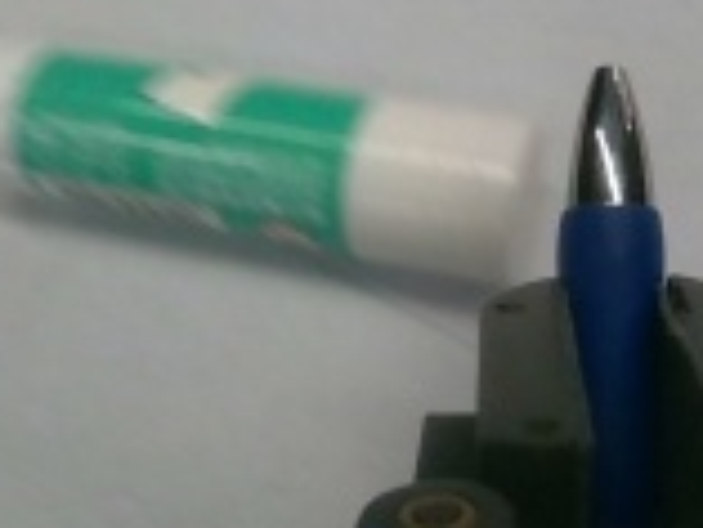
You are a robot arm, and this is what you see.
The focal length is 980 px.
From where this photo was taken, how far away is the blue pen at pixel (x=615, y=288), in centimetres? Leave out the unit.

9.7

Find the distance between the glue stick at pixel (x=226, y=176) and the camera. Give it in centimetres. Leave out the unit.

15.6

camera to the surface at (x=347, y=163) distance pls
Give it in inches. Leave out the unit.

5.8

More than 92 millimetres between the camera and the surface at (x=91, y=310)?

yes

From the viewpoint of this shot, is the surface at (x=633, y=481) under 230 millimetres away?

yes

